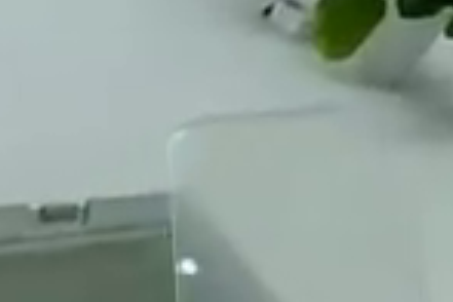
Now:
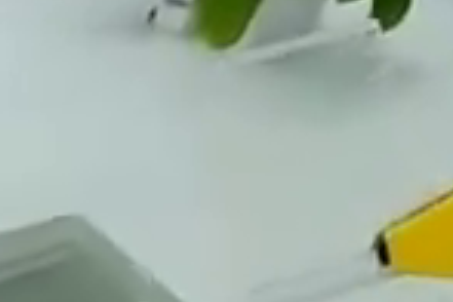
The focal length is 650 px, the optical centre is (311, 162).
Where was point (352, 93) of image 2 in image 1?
[445, 129]
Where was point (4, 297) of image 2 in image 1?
[107, 261]
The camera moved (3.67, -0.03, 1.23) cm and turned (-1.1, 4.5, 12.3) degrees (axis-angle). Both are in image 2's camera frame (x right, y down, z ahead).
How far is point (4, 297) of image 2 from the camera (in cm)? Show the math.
Same point in image 1: (107, 261)
Lens distortion: too large to triangulate
Estimated depth ≈ 28.2 cm
